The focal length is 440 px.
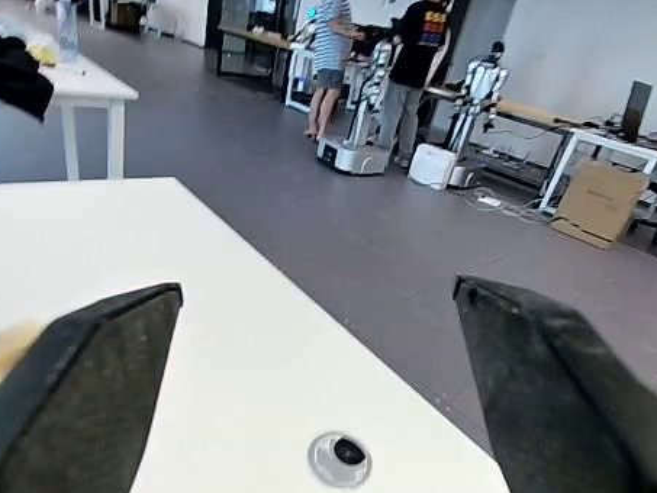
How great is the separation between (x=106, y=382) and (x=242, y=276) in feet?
1.533

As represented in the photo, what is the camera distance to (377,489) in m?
0.329

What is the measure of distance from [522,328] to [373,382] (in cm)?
36.6

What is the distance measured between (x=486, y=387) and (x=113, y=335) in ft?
0.225

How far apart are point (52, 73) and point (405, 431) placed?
52.79 inches

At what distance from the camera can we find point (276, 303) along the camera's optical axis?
1.630ft

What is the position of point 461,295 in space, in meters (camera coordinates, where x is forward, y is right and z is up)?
(0.099, 0.030, -0.011)

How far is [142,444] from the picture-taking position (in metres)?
0.082

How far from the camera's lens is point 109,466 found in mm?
68

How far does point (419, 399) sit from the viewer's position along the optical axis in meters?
0.411

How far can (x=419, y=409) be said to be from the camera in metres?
0.401

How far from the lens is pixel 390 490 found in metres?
0.329

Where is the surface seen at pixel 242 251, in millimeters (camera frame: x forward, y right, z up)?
(576, -112, -7)

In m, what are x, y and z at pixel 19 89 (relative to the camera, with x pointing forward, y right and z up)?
(1.015, -0.708, 0.362)

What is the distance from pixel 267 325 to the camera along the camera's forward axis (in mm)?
463

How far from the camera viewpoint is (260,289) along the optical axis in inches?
20.30

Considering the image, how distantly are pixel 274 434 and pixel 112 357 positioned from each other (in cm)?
31.1

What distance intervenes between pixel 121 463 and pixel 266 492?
278mm
